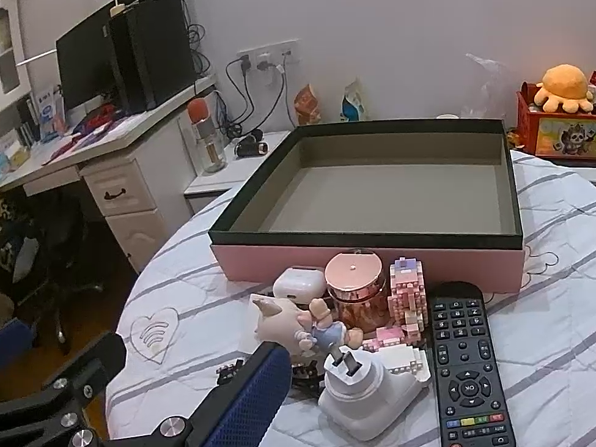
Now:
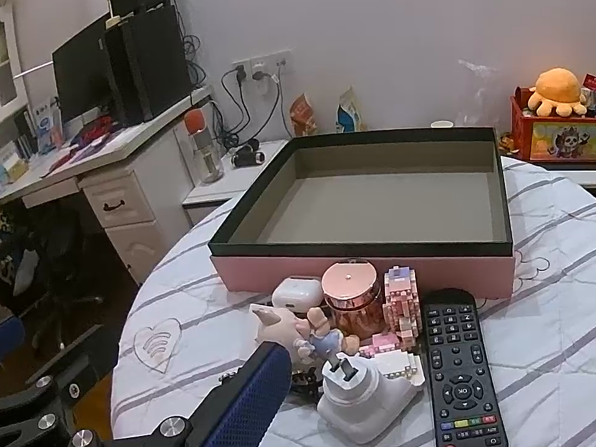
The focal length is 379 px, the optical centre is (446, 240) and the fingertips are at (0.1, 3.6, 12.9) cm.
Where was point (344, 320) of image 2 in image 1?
[347, 312]
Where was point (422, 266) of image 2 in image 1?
[429, 258]
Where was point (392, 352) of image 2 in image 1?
[396, 346]
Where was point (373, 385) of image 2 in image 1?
[377, 380]
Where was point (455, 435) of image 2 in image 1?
[461, 433]
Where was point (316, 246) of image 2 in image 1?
[320, 235]
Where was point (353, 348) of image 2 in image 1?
[357, 342]
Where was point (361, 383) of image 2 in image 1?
[365, 378]
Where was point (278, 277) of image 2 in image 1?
[280, 267]
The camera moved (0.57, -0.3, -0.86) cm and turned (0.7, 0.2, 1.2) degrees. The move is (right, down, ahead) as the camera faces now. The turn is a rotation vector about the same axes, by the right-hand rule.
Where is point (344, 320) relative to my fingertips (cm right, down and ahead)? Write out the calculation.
In image 1: (347, 312)
Lens distortion: small
With the camera's turn undone = (347, 312) rotated by (-0.7, -0.2, -1.2) degrees = (347, 319)
Parallax in x = 347 − 344 = 3 px, too small to triangulate
Depth ≈ 28.7 cm
Right of the camera ≈ -8.0 cm
Down from the camera ≈ 6.3 cm
Offset = (right, down, depth) − fingertips = (-8.0, 6.3, 28.7) − (0.1, 3.6, 12.9) = (-8.1, 2.7, 15.8) cm
Between the fingers? no
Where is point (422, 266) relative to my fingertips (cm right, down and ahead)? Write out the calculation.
In image 1: (429, 258)
Lens distortion: small
With the camera's turn undone = (429, 258) rotated by (-0.7, -0.2, -1.2) degrees = (428, 263)
Parallax in x = 428 − 422 = 6 px, too small to triangulate
Depth ≈ 31.0 cm
Right of the camera = (x − centre x) × depth / focal length = (422 − 446) × 31.0 / 379 = -2.0 cm
Down from the camera = (y − centre y) × depth / focal length = (266 − 240) × 31.0 / 379 = 2.1 cm
Offset = (right, down, depth) − fingertips = (-2.0, 2.1, 31.0) − (0.1, 3.6, 12.9) = (-2.1, -1.5, 18.1) cm
Between the fingers? no
